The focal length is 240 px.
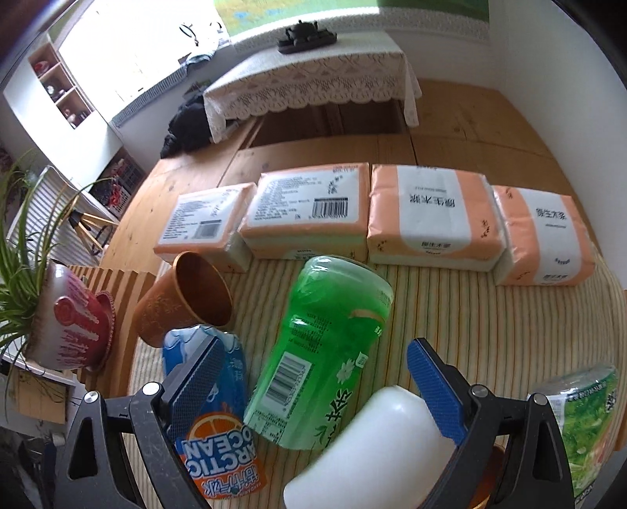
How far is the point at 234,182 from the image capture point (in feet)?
2.640

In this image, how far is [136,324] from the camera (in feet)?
0.584

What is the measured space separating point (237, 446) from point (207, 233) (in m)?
0.182

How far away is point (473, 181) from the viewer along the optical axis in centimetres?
16.9

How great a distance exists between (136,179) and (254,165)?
6.461 ft

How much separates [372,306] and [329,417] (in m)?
0.072

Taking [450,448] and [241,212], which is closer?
[450,448]

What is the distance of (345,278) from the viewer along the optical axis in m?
0.138

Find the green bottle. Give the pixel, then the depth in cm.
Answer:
[325,352], 12.8 cm

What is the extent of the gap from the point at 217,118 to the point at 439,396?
102.4 cm

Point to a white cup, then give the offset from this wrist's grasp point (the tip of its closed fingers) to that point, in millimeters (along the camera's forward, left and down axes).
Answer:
(372, 450), offset (-37, -27, 51)

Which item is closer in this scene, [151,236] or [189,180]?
[151,236]

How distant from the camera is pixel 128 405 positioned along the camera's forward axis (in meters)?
0.052

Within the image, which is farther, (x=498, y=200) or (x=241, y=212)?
(x=241, y=212)

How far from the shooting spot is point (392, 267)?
20.3 centimetres

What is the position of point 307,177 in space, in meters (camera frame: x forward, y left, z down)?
(0.212, 0.006, -0.087)

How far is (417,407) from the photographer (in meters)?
0.097

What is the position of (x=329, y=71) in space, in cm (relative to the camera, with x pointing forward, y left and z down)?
(55.8, -4.7, -62.4)

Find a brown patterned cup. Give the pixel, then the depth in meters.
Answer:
[184,302], 0.159 meters

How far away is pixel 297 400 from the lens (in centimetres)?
12.0
